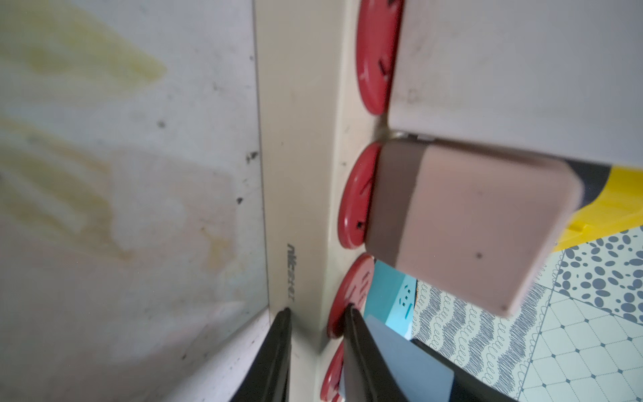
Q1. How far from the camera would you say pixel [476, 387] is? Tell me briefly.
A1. From the viewpoint of this photo, pixel [476, 387] is 10.4 centimeters away.

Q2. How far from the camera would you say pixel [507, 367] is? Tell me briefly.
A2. From the viewpoint of this photo, pixel [507, 367] is 48.6 centimeters away.

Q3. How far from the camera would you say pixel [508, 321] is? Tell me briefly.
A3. From the viewpoint of this photo, pixel [508, 321] is 50.2 centimeters away.

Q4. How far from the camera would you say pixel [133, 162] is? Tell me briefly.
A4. From the viewpoint of this photo, pixel [133, 162] is 4.8 centimeters away.

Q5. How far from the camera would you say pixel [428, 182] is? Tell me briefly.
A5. From the viewpoint of this photo, pixel [428, 182] is 6.9 centimeters away.

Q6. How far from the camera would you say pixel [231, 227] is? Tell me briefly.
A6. From the viewpoint of this photo, pixel [231, 227] is 7.3 centimeters away.

